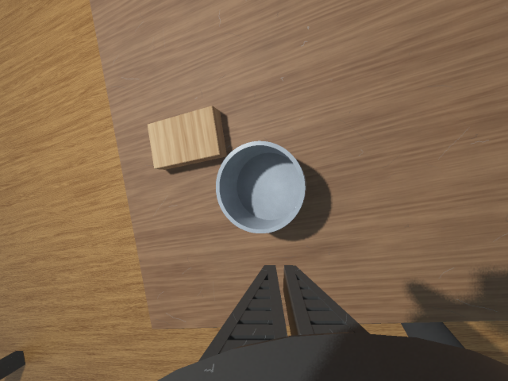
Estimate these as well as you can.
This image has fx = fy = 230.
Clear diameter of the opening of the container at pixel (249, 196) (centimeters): 9.4
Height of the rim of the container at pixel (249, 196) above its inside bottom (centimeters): 5.3
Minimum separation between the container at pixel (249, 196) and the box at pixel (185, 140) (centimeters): 2.4
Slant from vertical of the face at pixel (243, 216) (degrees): 2
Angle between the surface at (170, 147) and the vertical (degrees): 90
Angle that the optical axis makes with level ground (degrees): 73
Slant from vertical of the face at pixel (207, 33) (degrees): 90
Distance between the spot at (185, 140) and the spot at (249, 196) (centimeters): 11.9
